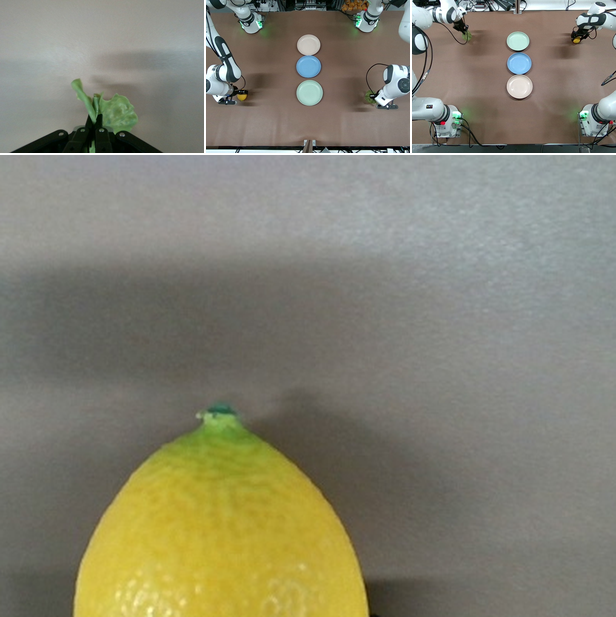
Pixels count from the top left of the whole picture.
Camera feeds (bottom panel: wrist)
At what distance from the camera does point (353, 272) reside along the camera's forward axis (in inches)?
5.62

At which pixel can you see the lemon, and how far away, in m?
[219, 611], 0.102 m

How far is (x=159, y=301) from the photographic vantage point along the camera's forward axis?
144 mm

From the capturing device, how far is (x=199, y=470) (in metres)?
0.118

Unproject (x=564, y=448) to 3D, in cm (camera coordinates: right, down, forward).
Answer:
(6.3, 1.6, 15.0)

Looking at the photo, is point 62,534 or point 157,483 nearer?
point 157,483

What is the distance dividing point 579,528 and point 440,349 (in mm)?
59

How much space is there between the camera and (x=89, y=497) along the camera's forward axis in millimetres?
155

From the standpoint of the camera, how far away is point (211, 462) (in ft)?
0.394

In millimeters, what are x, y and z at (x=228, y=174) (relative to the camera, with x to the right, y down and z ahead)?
(-18, -49, 139)

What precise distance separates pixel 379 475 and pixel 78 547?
0.084m

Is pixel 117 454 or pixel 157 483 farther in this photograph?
pixel 117 454

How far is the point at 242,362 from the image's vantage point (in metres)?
0.147

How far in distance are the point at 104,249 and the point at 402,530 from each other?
103 millimetres

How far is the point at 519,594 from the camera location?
15.7 cm

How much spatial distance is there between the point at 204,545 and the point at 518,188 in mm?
104

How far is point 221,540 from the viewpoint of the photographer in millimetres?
107
